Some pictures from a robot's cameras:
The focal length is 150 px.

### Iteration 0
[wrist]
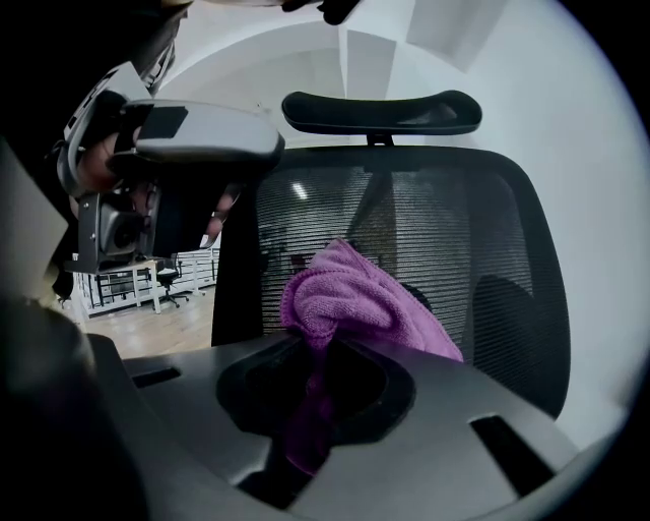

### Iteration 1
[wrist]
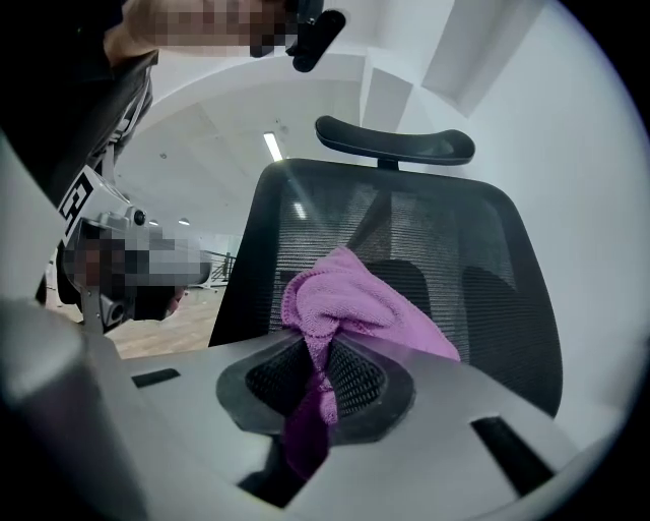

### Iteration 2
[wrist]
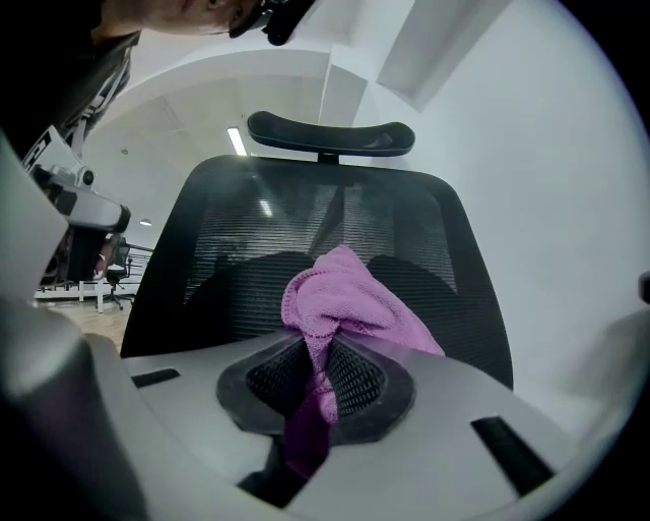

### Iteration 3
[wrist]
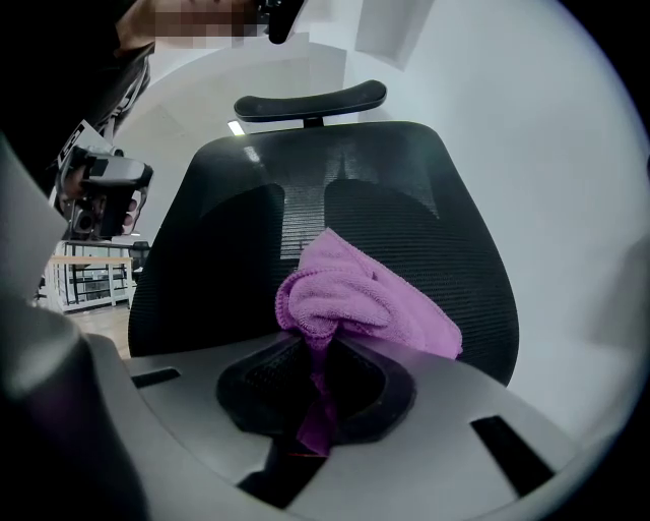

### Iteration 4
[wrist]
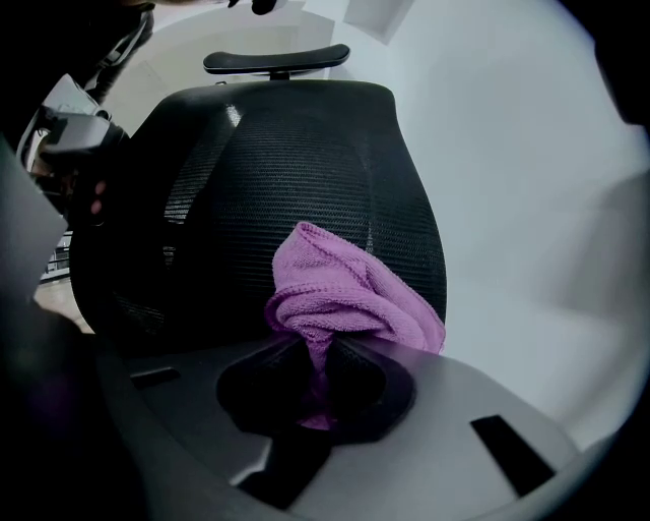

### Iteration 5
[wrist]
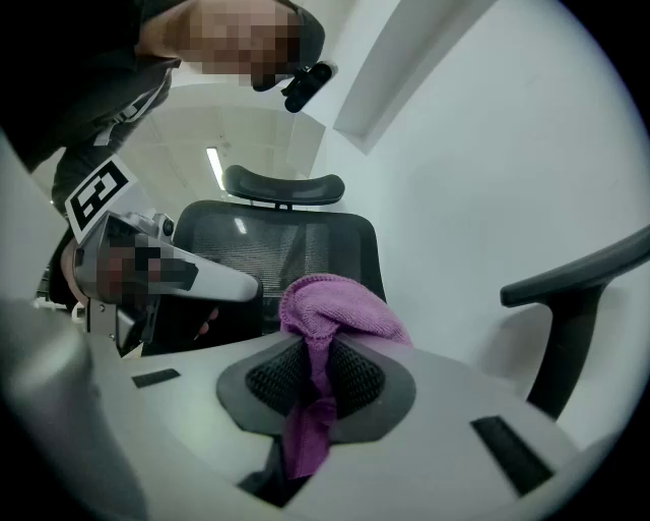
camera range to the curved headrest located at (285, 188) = 0.422 m
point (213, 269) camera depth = 0.101 m
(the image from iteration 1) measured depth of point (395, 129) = 0.595 m
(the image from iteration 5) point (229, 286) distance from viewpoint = 0.109 m
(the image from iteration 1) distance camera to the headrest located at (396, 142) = 0.256 m
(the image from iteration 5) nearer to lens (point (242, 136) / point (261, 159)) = Point (242, 136)
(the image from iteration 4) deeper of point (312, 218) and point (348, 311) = Point (312, 218)
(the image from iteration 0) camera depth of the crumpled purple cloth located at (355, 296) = 0.096 m
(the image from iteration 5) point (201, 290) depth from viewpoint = 0.092 m
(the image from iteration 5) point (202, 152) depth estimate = 2.252 m
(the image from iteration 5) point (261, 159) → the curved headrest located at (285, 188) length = 2.971 m
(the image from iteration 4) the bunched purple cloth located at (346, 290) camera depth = 0.086 m
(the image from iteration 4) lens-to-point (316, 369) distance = 0.093 m
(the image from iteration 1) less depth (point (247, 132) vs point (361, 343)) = Point (361, 343)
